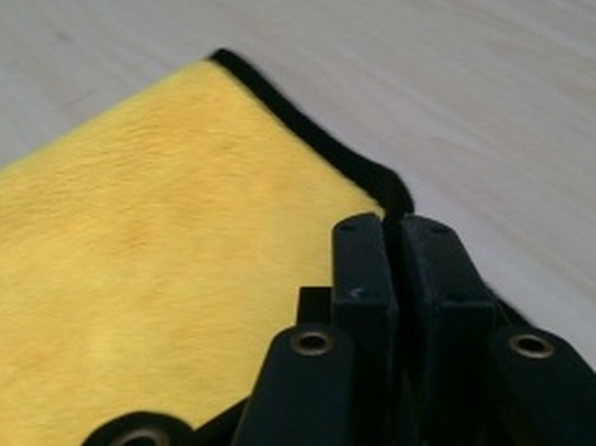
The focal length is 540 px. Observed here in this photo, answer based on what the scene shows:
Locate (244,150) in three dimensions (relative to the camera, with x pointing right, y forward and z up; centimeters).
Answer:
(-2.0, 20.5, 2.8)

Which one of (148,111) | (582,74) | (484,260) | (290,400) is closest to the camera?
(290,400)

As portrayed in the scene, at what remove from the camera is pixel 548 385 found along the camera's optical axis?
62mm

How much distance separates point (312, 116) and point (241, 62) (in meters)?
0.04

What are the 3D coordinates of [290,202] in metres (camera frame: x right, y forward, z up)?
(-0.002, 0.193, 0.008)

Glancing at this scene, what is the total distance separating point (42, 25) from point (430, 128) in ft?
0.64

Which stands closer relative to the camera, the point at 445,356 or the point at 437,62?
the point at 445,356

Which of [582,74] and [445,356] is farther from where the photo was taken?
[582,74]

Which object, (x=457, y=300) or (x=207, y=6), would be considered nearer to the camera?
(x=457, y=300)

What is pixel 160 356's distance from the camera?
163 millimetres

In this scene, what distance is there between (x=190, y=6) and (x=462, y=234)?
18.2cm

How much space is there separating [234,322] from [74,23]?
187mm

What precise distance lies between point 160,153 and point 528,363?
167 millimetres

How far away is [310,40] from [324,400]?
223 millimetres

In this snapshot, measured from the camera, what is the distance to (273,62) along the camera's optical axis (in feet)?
0.81

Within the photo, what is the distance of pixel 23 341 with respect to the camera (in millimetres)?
167

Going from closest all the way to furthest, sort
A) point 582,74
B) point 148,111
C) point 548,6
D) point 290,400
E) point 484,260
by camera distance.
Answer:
point 290,400
point 484,260
point 148,111
point 582,74
point 548,6

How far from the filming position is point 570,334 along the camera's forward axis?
0.17 metres

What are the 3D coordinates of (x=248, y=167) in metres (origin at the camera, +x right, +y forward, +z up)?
(-0.018, 0.201, 0.021)

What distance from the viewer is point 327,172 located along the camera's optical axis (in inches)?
7.87

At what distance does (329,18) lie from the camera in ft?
0.87

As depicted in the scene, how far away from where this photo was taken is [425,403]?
0.08 meters

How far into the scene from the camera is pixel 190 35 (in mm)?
261
